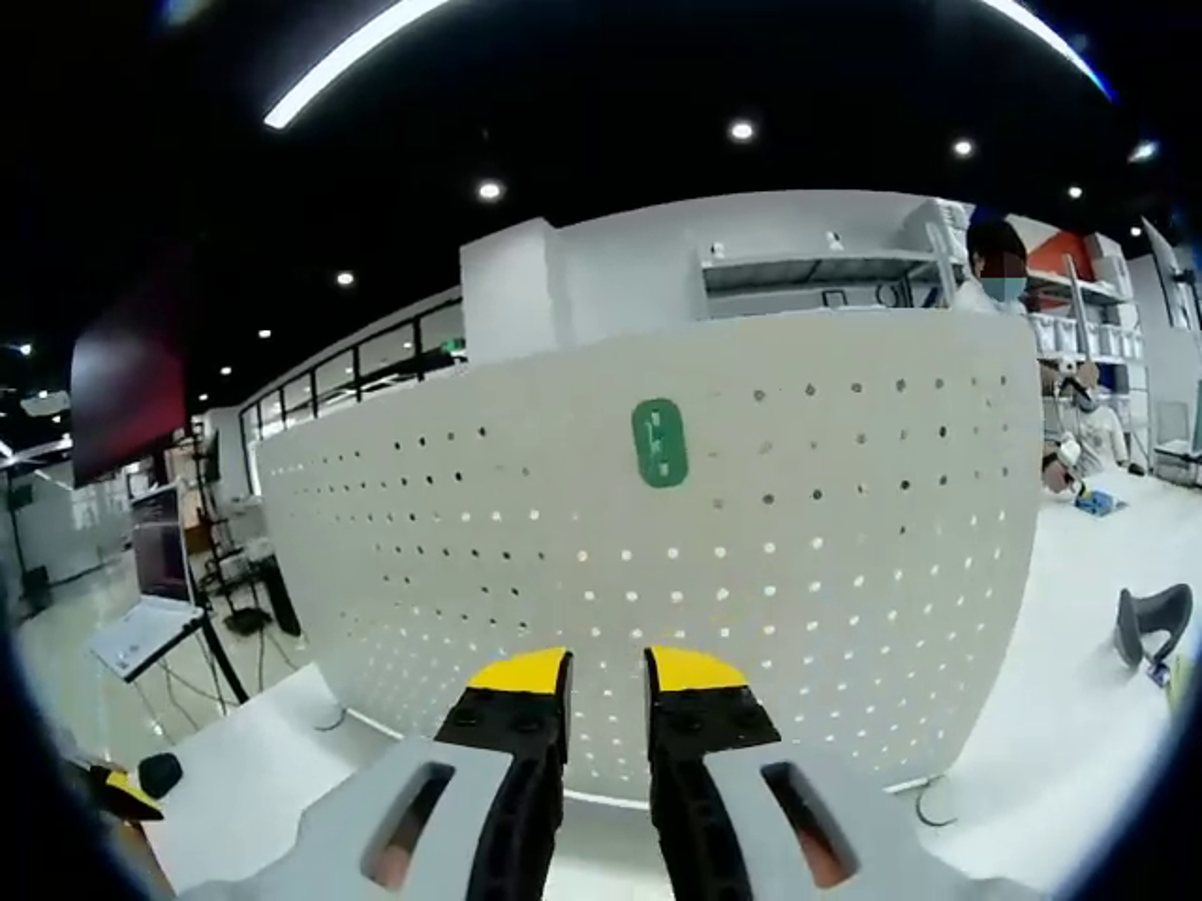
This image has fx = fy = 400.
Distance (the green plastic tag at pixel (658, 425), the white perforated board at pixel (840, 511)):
10cm
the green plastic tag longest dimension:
4cm
